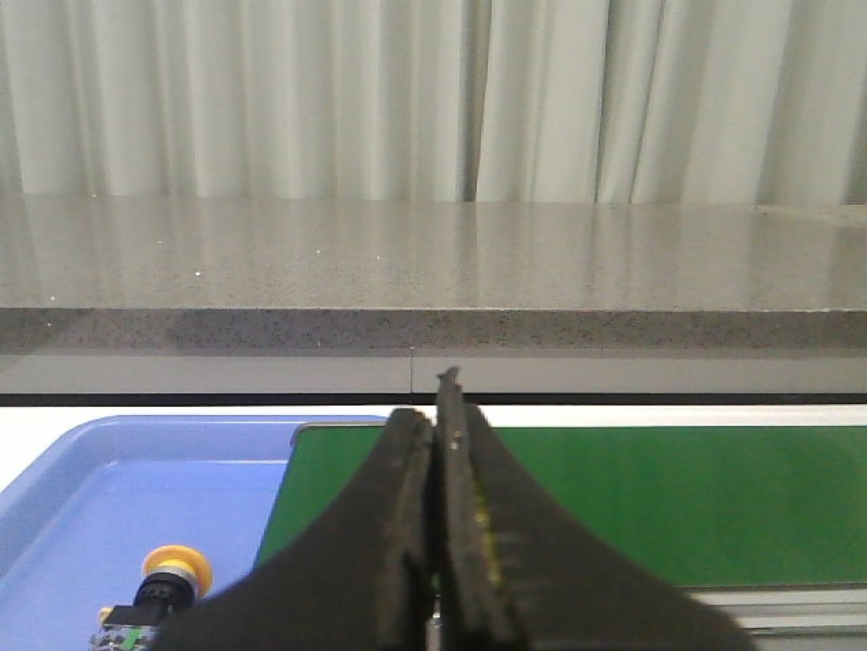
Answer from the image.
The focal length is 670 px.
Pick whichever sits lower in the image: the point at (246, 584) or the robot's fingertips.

The point at (246, 584)

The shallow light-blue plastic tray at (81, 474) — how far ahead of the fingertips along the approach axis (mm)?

305

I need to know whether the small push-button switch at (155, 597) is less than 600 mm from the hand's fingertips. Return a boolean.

True

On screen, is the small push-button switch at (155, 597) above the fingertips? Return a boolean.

False

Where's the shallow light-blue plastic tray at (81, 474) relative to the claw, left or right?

left

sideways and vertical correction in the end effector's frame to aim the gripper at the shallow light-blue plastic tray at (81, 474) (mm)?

left 242, down 208

